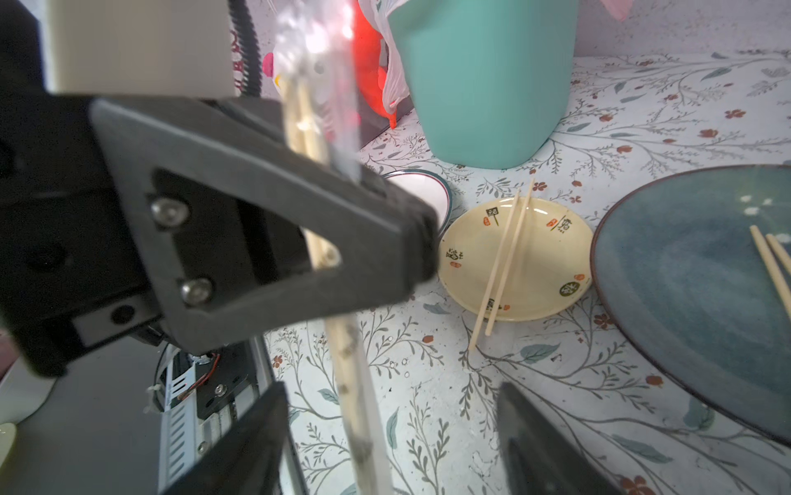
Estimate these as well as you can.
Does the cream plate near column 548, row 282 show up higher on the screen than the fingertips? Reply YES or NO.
YES.

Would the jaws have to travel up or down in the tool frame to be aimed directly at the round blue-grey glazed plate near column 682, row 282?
It's down.

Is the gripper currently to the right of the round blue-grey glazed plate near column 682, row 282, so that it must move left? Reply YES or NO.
NO

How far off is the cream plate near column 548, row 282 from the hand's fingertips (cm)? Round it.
I estimate 23 cm.

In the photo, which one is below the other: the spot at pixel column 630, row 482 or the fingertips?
The spot at pixel column 630, row 482 appears below the fingertips in the photo.

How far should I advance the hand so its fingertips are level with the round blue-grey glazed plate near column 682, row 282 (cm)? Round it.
That'd be 12 cm.

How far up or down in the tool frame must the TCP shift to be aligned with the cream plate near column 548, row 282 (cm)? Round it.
It's 6 cm down.

